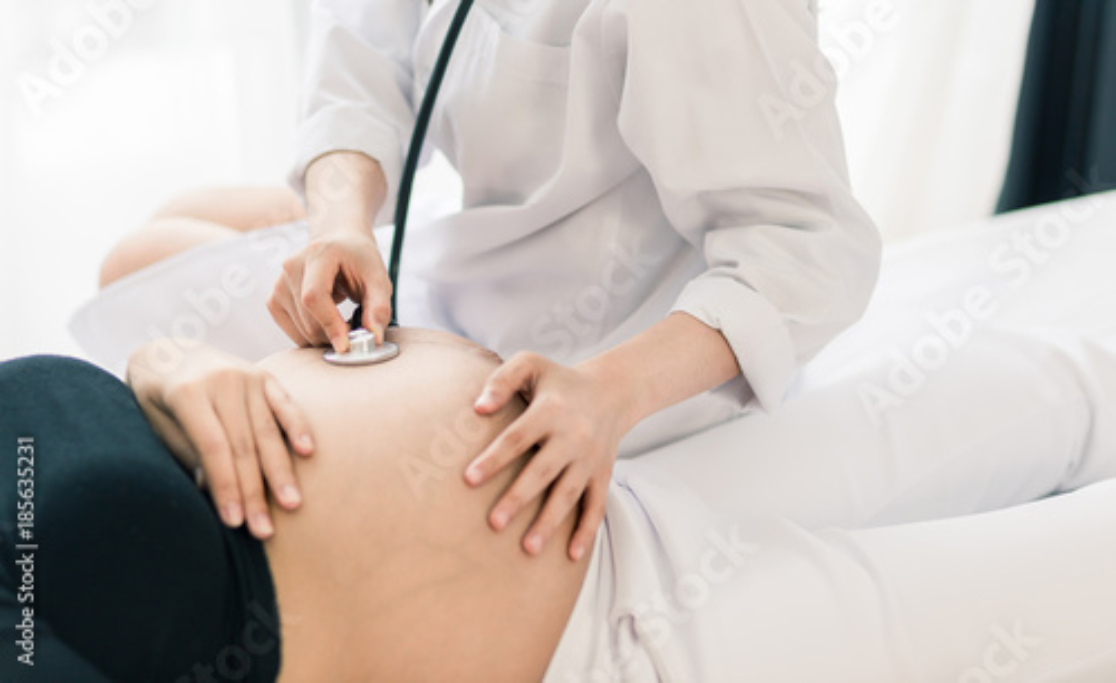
At full length, the stethoscope chest piece measures close to 2 inches.
The stethoscope chest piece appears at a camera distance of 40 inches.
